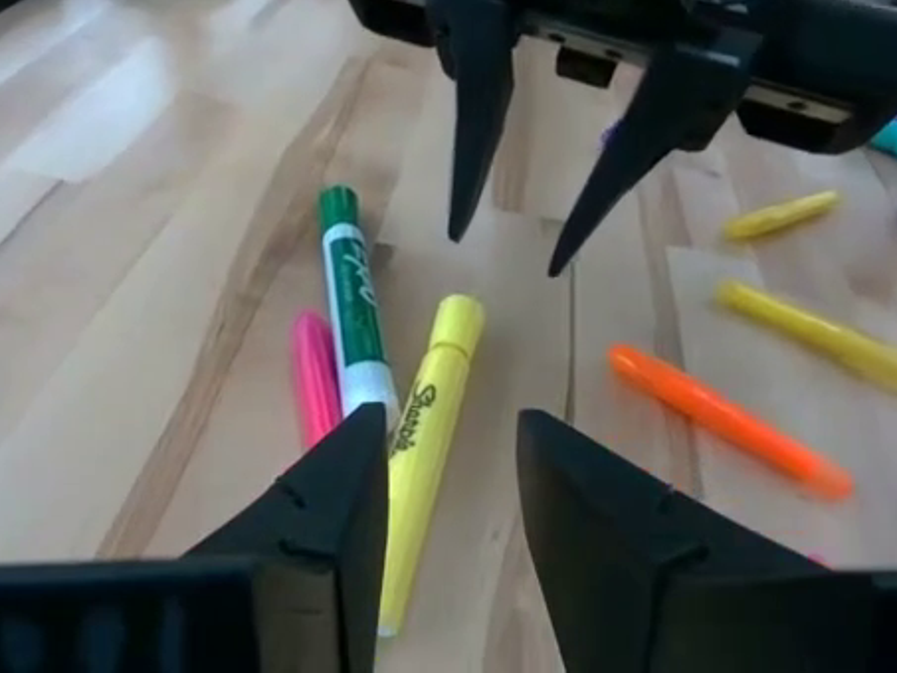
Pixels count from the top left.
<question>For the yellow marker @ [886, 365] to have a larger x coordinate than the pink marker @ [309, 335], which way must the x-axis increase across the image: left or right?</question>
<answer>Right</answer>
<question>Which has fewer pixel columns between it and the image's left edge: the yellow marker @ [886, 365] or the green-capped marker @ [367, 386]?</question>
<answer>The green-capped marker</answer>
<question>If the gripper moved sideways into the pink marker @ [309, 335], which side of the gripper, left or right, would trail behind the contact, as the camera sees it?</question>
<answer>Right</answer>
